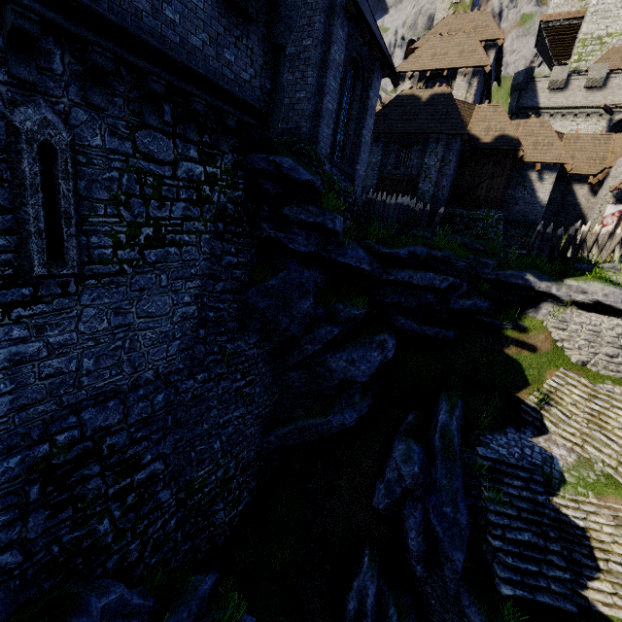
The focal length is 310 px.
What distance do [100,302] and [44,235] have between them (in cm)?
165

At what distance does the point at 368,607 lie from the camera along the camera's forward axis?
385 inches

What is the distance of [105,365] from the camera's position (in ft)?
22.7

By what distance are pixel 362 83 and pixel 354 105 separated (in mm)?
893

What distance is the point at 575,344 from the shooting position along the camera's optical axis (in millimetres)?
15359

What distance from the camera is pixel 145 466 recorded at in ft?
26.1

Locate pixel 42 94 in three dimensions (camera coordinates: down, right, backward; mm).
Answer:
(-3390, -4212, -4875)

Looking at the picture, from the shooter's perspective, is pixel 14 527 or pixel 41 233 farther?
pixel 14 527

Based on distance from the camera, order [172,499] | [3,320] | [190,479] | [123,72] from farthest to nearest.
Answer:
[190,479], [172,499], [123,72], [3,320]

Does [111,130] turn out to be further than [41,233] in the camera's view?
Yes

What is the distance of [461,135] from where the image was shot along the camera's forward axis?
1831 cm

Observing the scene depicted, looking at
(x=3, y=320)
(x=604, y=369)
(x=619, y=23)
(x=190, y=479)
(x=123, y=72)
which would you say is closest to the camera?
(x=3, y=320)

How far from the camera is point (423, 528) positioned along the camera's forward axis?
998 cm

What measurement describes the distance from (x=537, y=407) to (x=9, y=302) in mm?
17982

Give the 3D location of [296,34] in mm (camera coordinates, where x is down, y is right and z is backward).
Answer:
(-9106, -464, -10242)

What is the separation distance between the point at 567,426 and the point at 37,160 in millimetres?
18592

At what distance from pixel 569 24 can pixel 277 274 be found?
50653 millimetres

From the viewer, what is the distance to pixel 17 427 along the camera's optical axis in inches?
228

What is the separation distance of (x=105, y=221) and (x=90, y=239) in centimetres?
46

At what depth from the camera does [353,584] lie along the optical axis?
34.2 feet

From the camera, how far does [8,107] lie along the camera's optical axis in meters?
4.60

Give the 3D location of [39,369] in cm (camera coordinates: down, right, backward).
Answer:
(111, -511, -585)
